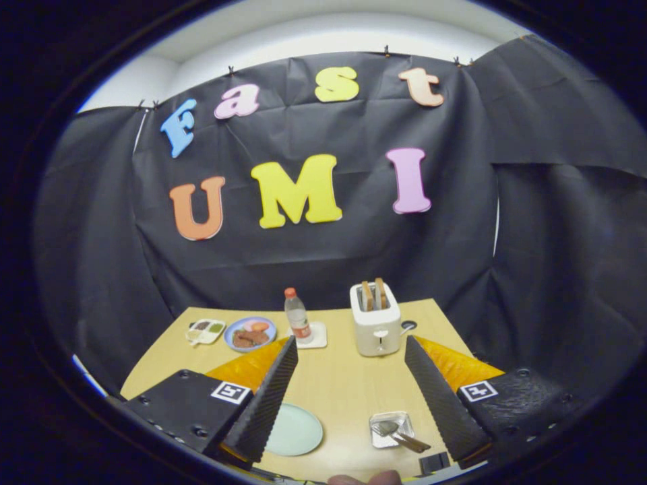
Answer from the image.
Prompt: How far away does pixel (417,93) sit from the point where this was shot? Report lengths in inches.
Response: 25.3 in

Prompt: If you measured from the camera, would pixel (435,376) or the counter at (347,384) be closer?
Response: pixel (435,376)

Prompt: the depth at pixel (326,368)? Report lengths in inches.
Response: 19.7 in

Prompt: Find the distance between pixel (239,155) and the camera. Report lengths in inches.
Response: 30.2 in

Prompt: closer to camera: pixel (468,112) or pixel (179,254)?
Response: pixel (468,112)

Prompt: What is the true 3D distance from pixel (239,155) to the counter at (347,384)? Report lengths in inches.
Response: 37.9 in

